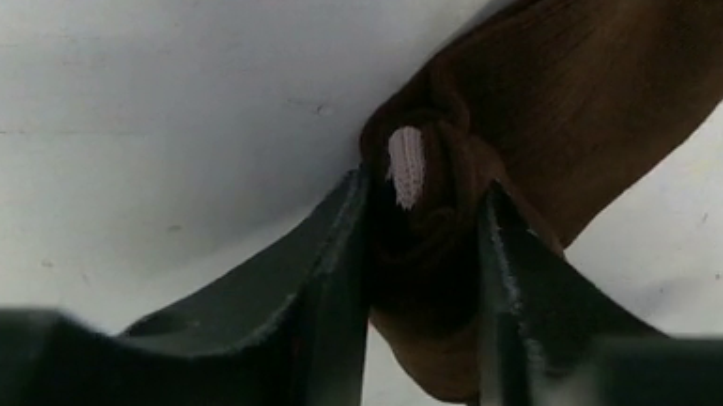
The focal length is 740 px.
left/right shift for the brown fabric seen at <566, 94>: Right 3.0 centimetres.
gripper approach distance the brown fabric seen at <566, 94>: 2.6 centimetres.
